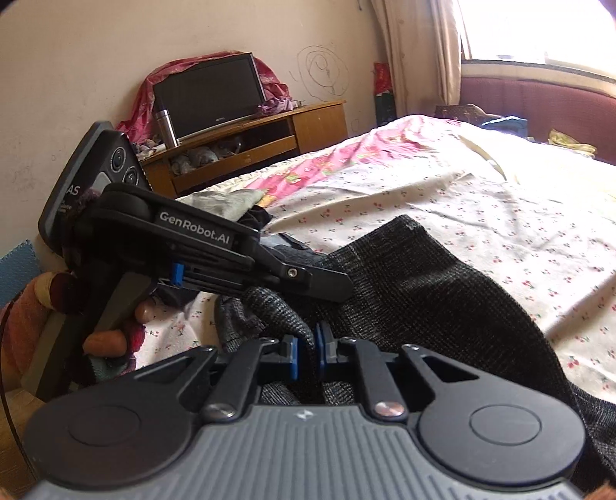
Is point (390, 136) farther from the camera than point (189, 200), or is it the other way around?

point (390, 136)

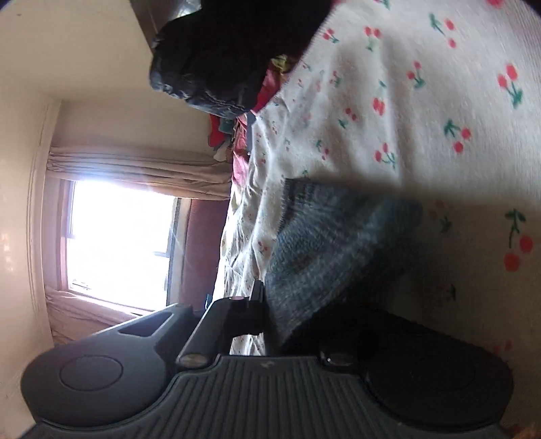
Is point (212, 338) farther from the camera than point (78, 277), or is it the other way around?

point (78, 277)

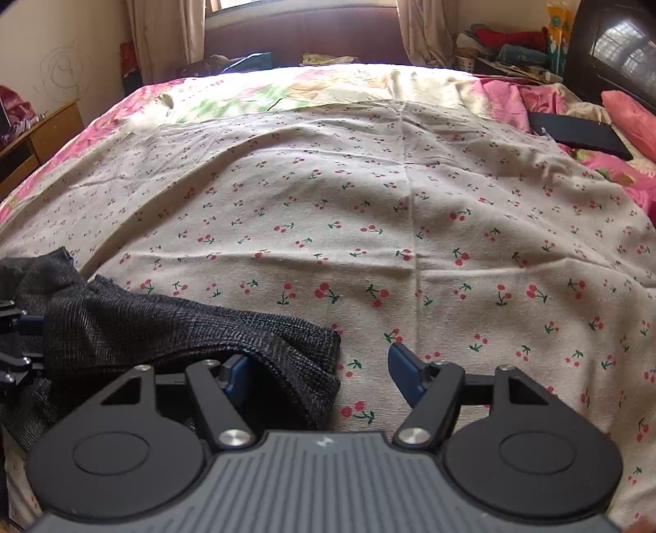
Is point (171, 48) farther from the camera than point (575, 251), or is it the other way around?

point (171, 48)

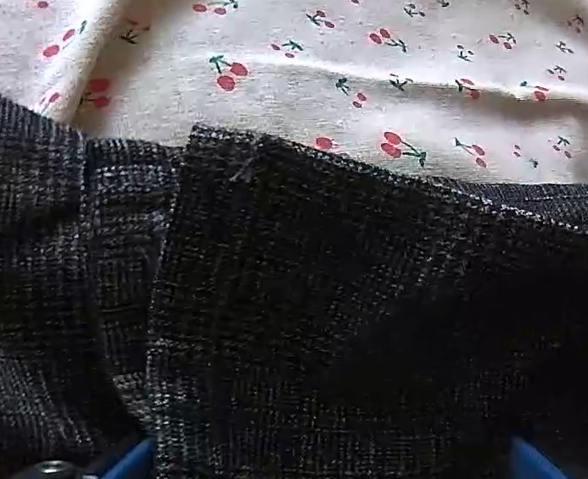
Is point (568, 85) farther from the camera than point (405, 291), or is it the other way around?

point (568, 85)

